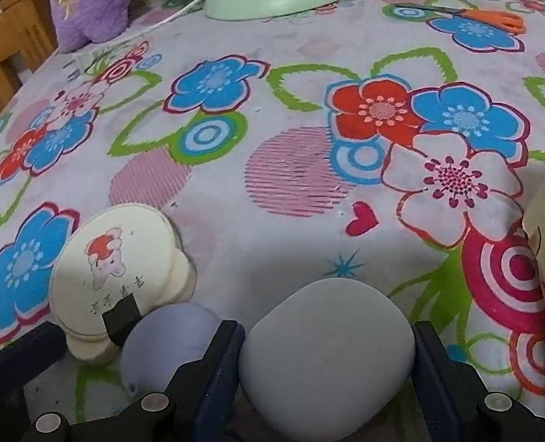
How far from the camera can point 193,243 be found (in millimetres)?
170

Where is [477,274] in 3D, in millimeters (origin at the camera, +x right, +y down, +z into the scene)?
(80, 21, 130)

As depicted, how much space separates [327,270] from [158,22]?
39.5 centimetres

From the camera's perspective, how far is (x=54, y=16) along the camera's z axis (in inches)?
15.08

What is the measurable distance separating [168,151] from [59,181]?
0.089 meters

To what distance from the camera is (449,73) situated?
0.217m

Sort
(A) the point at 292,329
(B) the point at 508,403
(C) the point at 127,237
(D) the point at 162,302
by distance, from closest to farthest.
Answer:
(B) the point at 508,403 < (A) the point at 292,329 < (D) the point at 162,302 < (C) the point at 127,237

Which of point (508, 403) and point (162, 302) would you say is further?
point (162, 302)

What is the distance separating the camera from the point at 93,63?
1.175 feet

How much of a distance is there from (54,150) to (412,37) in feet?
0.969

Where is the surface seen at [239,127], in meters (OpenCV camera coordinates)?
(-0.020, -0.056, 0.218)

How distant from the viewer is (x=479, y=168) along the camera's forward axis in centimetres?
16.2

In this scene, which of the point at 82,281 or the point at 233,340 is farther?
the point at 82,281

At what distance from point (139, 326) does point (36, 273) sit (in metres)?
0.098

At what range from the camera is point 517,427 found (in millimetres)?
57

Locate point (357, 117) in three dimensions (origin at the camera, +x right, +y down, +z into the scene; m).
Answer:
(0.047, -0.059, 0.202)

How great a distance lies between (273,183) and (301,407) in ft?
0.370

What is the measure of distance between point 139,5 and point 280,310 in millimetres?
537

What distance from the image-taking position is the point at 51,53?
47.9 cm

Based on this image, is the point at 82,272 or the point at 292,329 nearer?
the point at 292,329

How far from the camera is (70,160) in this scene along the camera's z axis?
243 mm

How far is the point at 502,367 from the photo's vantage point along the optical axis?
0.106m

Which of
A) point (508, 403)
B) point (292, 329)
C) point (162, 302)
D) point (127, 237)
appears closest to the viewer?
point (508, 403)
